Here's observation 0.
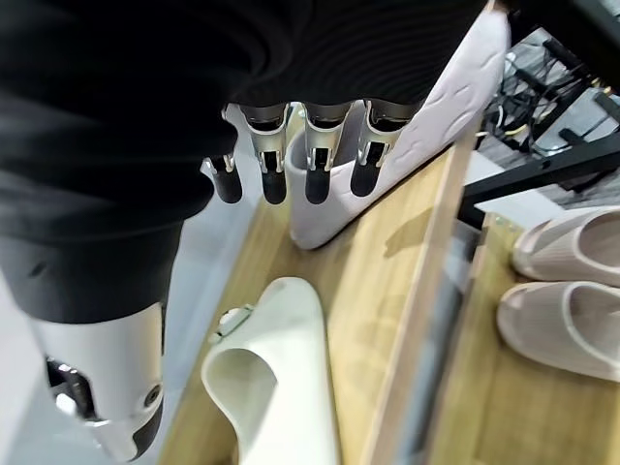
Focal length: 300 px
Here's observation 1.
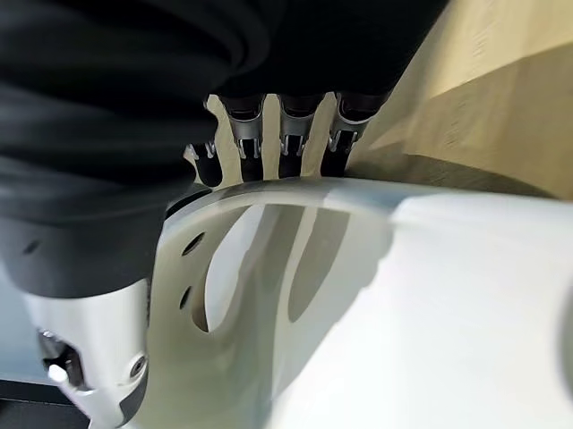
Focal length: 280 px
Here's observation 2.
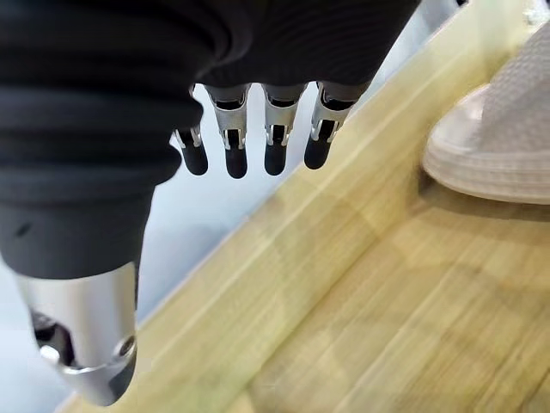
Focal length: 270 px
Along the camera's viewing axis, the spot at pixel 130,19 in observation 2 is 4.5 centimeters out.
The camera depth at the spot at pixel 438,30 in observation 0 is 7.0 centimeters.
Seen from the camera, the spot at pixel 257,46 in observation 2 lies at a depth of 6.7 centimeters.
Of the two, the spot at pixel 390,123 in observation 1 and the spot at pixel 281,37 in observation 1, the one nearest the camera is the spot at pixel 281,37 in observation 1.
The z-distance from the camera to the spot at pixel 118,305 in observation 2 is 6.5 centimeters.
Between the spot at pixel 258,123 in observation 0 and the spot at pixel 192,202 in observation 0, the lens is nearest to the spot at pixel 192,202 in observation 0.
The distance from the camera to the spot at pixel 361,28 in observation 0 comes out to 6.7 centimeters.
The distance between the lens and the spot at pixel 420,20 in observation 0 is 6.6 centimeters.
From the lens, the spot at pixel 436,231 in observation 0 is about 17.1 centimeters away.
